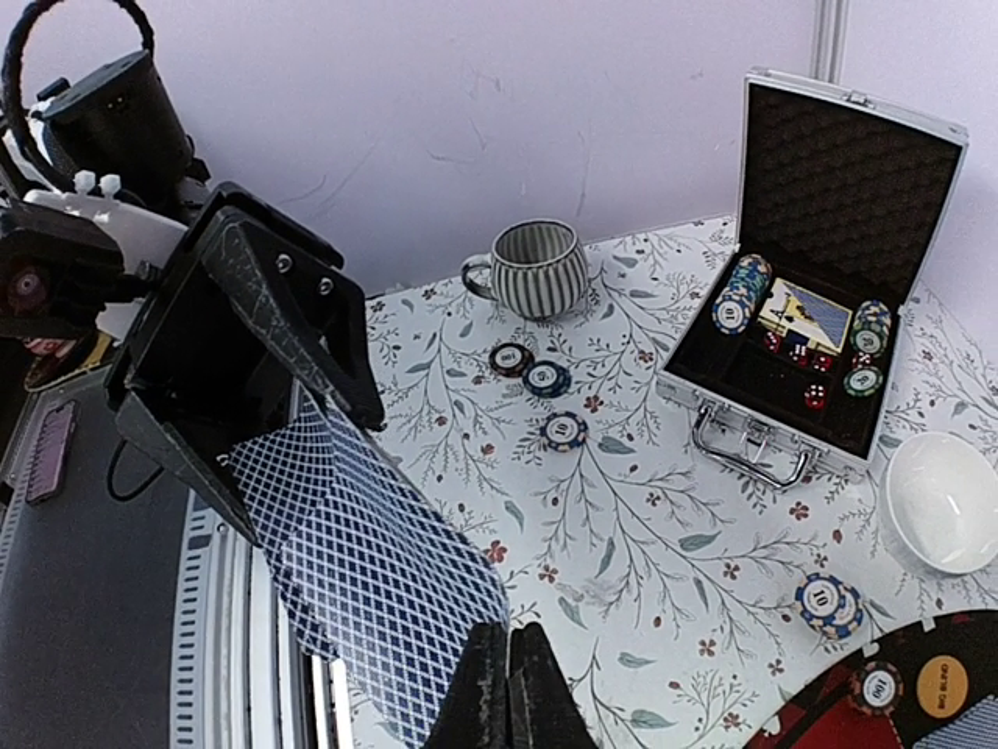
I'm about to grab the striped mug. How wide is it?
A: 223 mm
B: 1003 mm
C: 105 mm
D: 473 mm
C
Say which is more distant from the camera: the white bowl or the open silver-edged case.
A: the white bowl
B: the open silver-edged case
B
